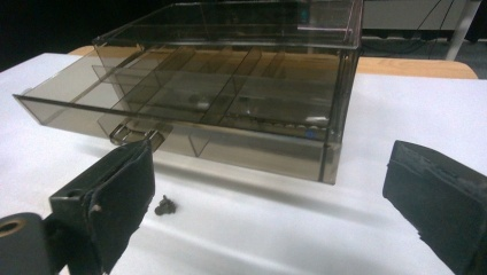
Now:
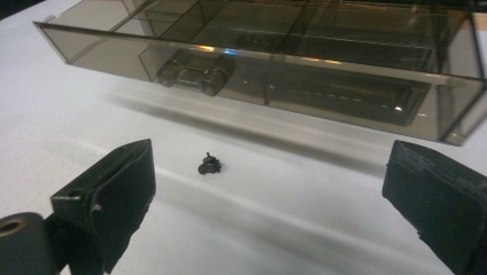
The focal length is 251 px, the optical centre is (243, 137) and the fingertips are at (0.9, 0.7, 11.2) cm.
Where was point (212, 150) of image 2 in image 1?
[168, 192]
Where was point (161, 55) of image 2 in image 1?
[114, 120]
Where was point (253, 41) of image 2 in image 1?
[201, 99]
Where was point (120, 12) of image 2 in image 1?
[90, 77]
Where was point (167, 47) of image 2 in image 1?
[117, 115]
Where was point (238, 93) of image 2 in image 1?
[176, 148]
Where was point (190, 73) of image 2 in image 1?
[136, 135]
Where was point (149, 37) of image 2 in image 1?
[103, 108]
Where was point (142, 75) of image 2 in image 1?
[102, 134]
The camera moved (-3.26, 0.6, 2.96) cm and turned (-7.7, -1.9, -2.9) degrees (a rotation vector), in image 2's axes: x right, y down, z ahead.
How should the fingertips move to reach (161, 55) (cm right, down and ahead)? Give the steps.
In image 1: (114, 120)
Lens distortion: small
Corrected for the turn = (114, 120) rotated by (7.7, 1.9, 2.9) degrees = (124, 80)
Shift in x = 124 - 161 = -37 px
Pixels from centre = 124 - 243 = -119 px
Depth = (focal length * move right - pixels from centre * move ahead) / shift = (251 * (-3.26) - (-119) * 2.96) / (-37) = (-818.26 - (-352.24)) / (-37) = -466.02 / (-37) = 12.6 cm
Right of the camera = (x - centre x) * depth / focal length = (161 - 243) * 12.6 / 251 = -4.1 cm
Down from the camera = (y - centre y) * depth / focal length = (55 - 137) * 12.6 / 251 = -4.1 cm
From the fingertips = (right, down, depth) - fingertips = (-4.1, -4.1, 12.6) - (0.9, 0.7, 11.2) = (-5.0, -4.8, 1.4) cm
Would the fingertips close on that exact spot? no
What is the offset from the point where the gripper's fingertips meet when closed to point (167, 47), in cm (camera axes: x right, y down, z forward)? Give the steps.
In image 1: (117, 115)
Lens distortion: small
Corrected for the turn = (117, 115) rotated by (7.7, 1.9, 2.9) degrees = (127, 75)
Shift in x = 127 - 167 = -40 px
Pixels from centre = 127 - 243 = -116 px
Depth = (focal length * move right - pixels from centre * move ahead) / shift = (251 * (-3.26) - (-116) * 2.96) / (-40) = (-818.26 - (-343.36)) / (-40) = -474.9 / (-40) = 11.9 cm
Right of the camera = (x - centre x) * depth / focal length = (167 - 243) * 11.9 / 251 = -3.6 cm
Down from the camera = (y - centre y) * depth / focal length = (47 - 137) * 11.9 / 251 = -4.3 cm
From the fingertips = (right, down, depth) - fingertips = (-3.6, -4.3, 11.9) - (0.9, 0.7, 11.2) = (-4.5, -5.0, 0.7) cm
Would the fingertips close on that exact spot? no
